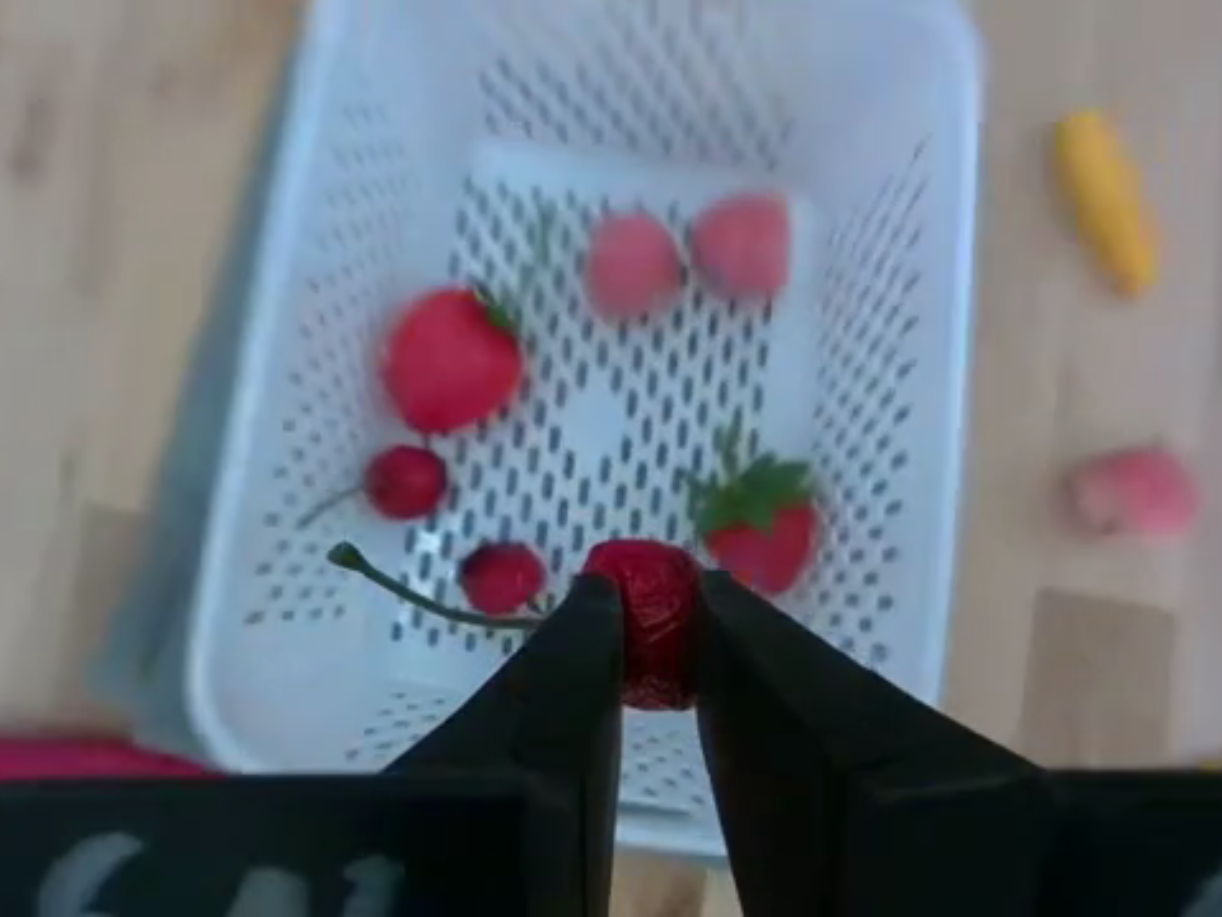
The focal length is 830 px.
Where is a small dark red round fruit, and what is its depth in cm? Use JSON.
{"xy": [642, 620], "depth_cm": 10.4}
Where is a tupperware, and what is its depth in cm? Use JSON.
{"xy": [594, 434], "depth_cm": 25.4}
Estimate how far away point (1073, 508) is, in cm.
25.9
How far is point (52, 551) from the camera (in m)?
0.252
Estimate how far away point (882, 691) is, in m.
0.071
